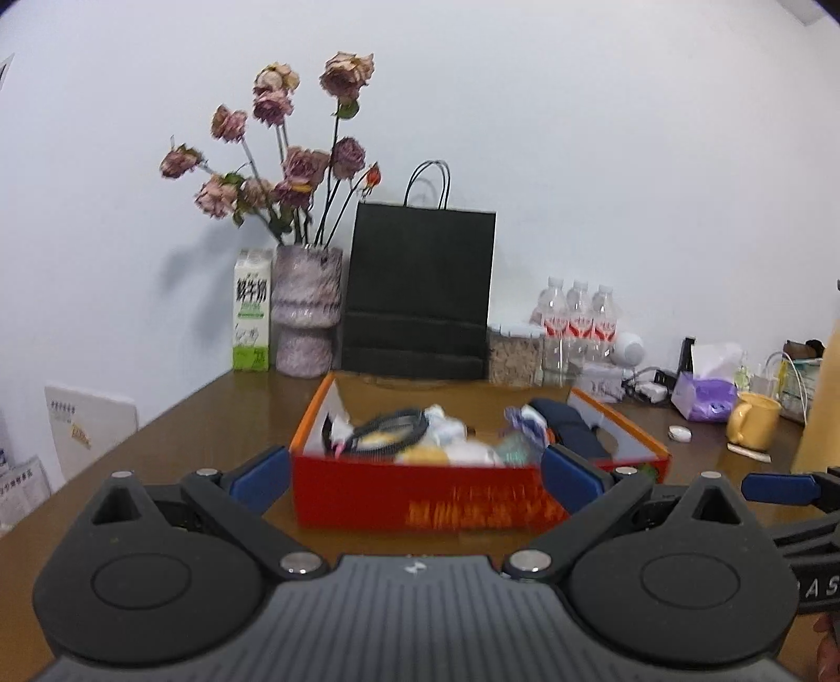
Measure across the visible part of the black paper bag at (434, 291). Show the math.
Real size ~ 25.0 cm
Edge pixels: (347, 287), (489, 295)
Size in the image = sqrt((489 - 347)**2 + (295 - 287)**2) = 142 px
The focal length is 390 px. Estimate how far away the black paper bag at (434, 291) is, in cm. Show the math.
Distance = focal length * real size / size in the image = 390 * 25.0 / 142 = 68.7 cm
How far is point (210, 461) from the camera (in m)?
0.363
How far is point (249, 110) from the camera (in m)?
0.701
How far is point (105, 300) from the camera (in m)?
0.769
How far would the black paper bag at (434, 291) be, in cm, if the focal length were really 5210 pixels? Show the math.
Distance = focal length * real size / size in the image = 5210 * 25.0 / 142 = 917.3 cm
